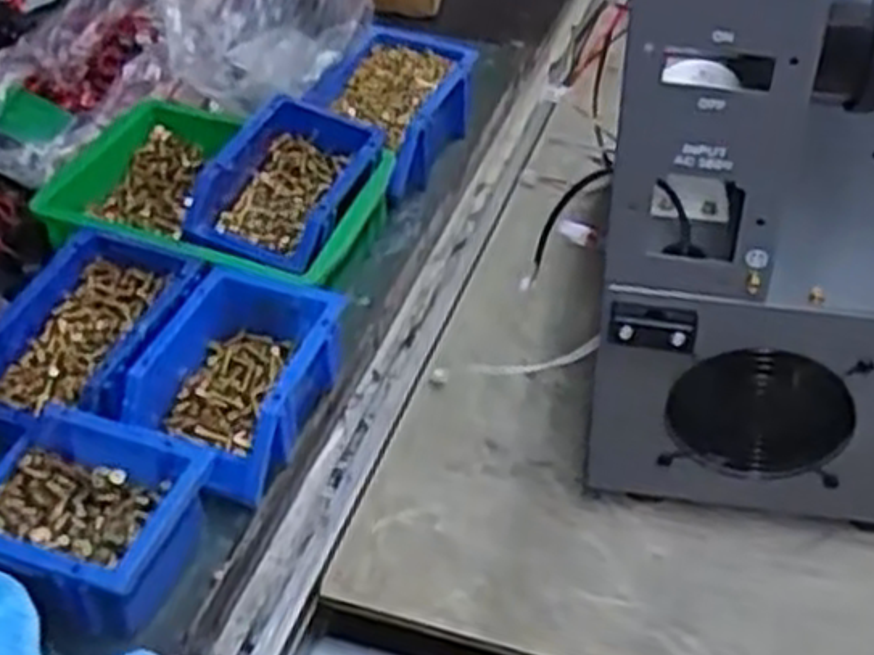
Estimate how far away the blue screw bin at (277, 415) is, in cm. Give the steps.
Opposite edges: (335, 294), (207, 489)
Physical size ≈ 16.1 cm
Apparent size = sqrt((335 - 207)^2 + (489 - 294)^2) = 233 px
Focal length ≈ 1150 px
Distance = focal length * physical size / apparent size = 1150 * 16.1 / 233 = 79.5 cm
